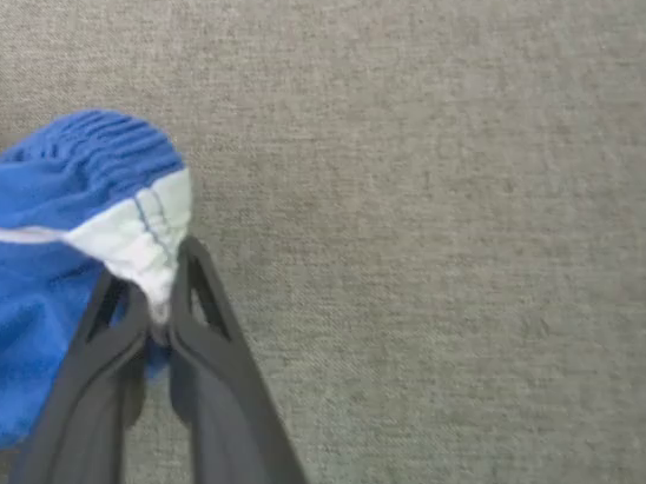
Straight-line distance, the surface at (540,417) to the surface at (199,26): 0.149 m.
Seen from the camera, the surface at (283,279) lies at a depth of 0.169 m.
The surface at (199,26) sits 0.189 m from the camera.
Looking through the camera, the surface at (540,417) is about 0.168 m away.
